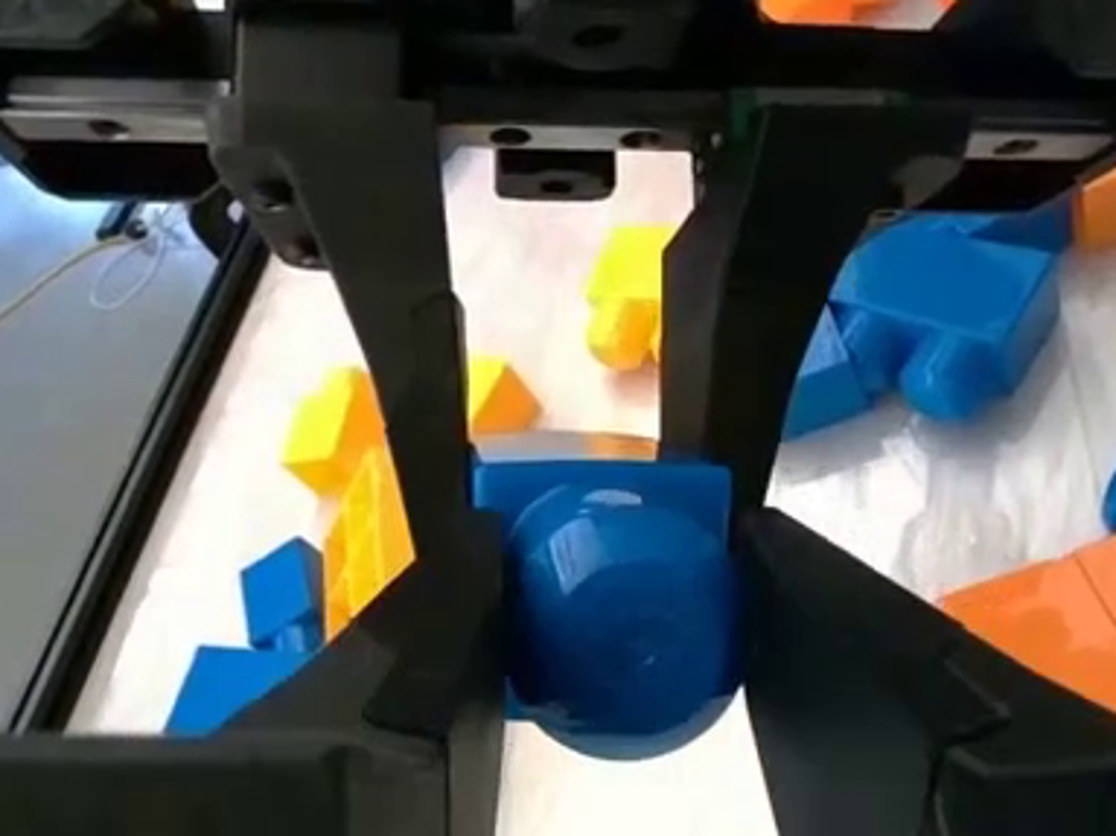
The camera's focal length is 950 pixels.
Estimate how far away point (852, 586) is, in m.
0.083
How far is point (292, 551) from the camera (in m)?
0.388
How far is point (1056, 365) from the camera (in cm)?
31.3
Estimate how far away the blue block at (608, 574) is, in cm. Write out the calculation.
Real size: about 3.0 cm
Edge pixels: (601, 461), (621, 757)
Size in pixels = sqrt((621 - 601)^2 + (757 - 461)^2) = 297 px
Distance from the camera = focal length * real size / size in pixels = 950 * 3.0 / 297 = 9.6 cm
